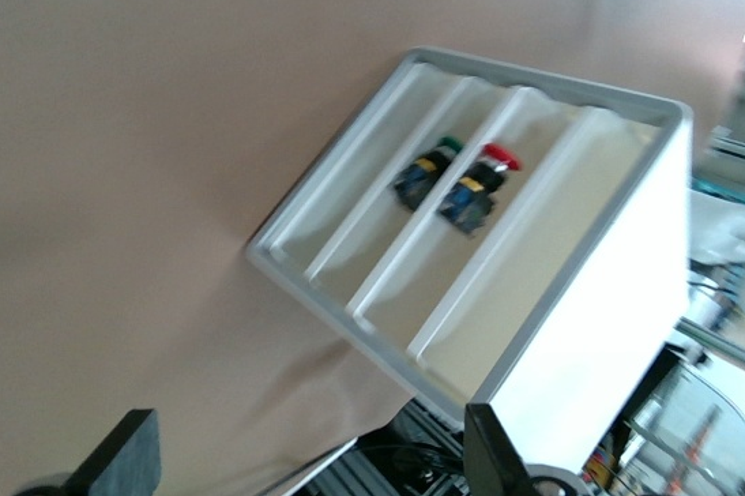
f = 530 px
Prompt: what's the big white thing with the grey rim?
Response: it's a bin with long slots divided by ridges.

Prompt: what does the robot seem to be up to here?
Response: sorting small parts into slots

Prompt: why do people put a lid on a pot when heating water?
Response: a lid keeps the heat in so the water boils faster.

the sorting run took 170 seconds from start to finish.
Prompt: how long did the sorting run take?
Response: it took 170 seconds.

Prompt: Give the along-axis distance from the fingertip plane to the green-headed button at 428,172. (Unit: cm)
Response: 33.7 centimetres

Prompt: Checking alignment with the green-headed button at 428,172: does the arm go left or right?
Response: right

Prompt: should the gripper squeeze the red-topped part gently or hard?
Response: gently

